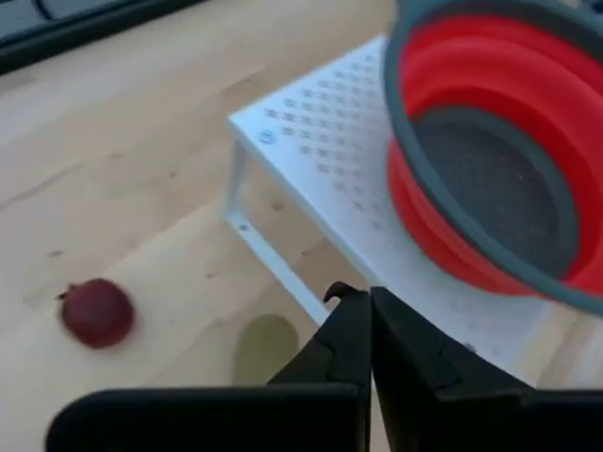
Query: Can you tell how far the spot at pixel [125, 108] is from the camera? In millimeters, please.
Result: About 394 millimeters.
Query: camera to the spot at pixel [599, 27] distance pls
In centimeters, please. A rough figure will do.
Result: About 24 centimeters.
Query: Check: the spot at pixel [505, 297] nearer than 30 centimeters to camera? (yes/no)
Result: Yes.
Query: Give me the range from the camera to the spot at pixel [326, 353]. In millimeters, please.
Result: About 68 millimeters.
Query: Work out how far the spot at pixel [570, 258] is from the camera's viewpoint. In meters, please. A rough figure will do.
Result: About 0.25 meters.
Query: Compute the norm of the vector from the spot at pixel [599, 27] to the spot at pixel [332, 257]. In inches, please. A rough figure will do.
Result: About 10 inches.
